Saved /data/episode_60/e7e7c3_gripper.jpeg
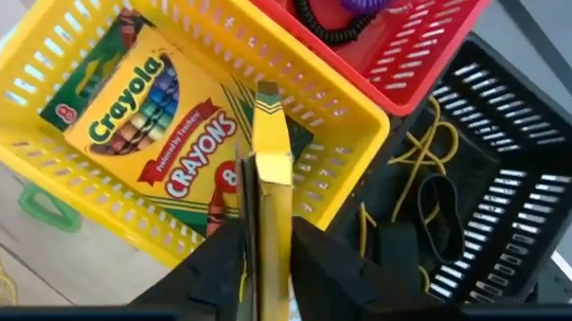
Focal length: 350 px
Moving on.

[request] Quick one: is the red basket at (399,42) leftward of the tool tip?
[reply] no
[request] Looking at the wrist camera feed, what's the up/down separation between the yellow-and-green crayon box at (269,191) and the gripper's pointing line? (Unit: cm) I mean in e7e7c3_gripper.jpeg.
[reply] 2.2 cm up
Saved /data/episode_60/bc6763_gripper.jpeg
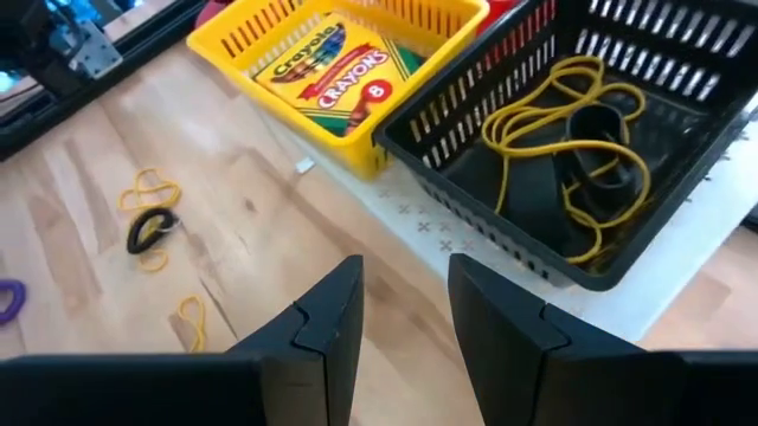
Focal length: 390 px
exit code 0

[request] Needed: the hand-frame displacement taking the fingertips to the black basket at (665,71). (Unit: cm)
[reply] 14.5 cm right; 5.4 cm up; 12.4 cm forward
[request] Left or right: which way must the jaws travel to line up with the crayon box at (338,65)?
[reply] left
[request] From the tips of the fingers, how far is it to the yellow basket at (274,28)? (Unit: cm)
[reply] 23.0 cm
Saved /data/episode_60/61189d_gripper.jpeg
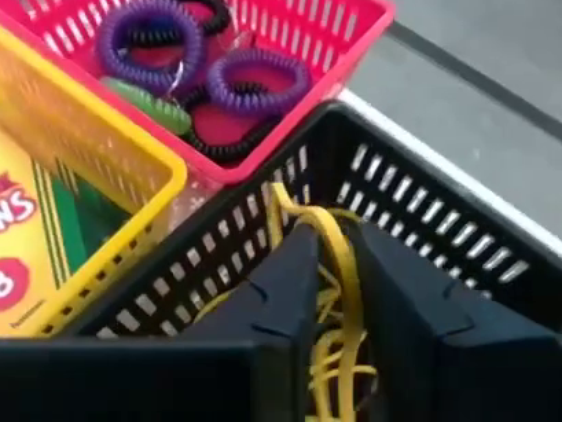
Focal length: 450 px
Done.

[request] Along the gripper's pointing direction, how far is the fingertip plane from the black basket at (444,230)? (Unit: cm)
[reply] 5.7 cm
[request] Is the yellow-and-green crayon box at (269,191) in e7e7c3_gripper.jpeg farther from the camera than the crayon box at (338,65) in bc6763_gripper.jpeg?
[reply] no
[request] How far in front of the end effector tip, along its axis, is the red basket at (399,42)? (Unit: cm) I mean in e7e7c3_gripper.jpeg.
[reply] 12.8 cm
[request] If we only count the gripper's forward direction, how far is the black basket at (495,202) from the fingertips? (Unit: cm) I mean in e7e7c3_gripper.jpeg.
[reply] 10.7 cm
